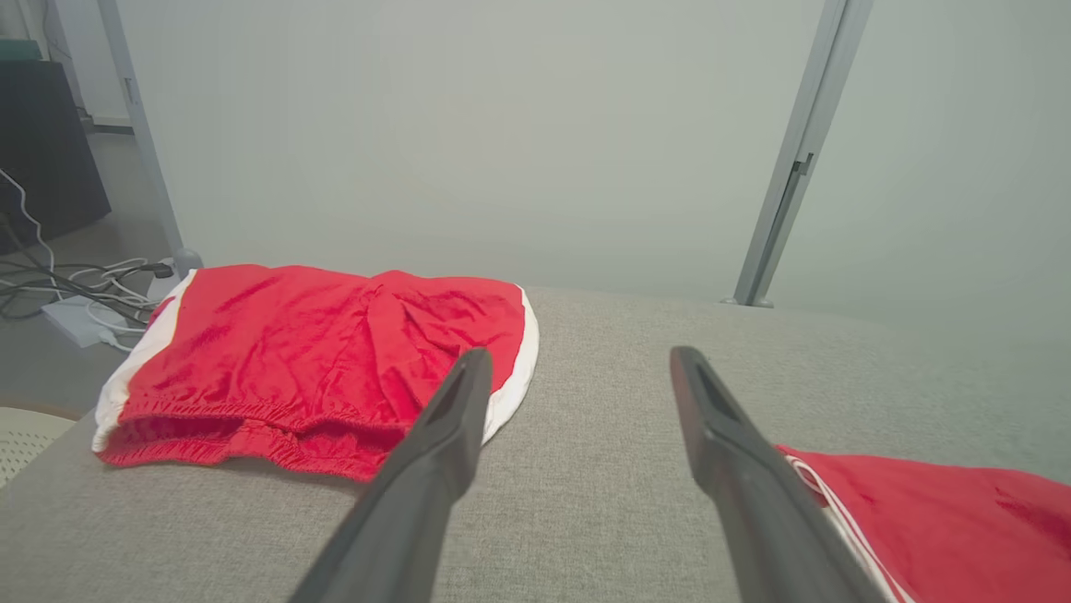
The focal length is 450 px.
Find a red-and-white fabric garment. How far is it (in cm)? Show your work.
Pixel: (284, 369)
Opposite edges: (126, 360), (528, 385)
Size in pixels = sqrt((528 - 126)**2 + (385 - 360)**2) = 403 px
Actual size ~ 27.4 cm
Depth = focal length * actual size / size in pixels = 450 * 27.4 / 403 = 30.6 cm
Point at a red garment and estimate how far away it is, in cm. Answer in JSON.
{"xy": [965, 536], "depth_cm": 22.7}
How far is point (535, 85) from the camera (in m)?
0.630
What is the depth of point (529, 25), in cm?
59.3
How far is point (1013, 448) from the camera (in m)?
0.326
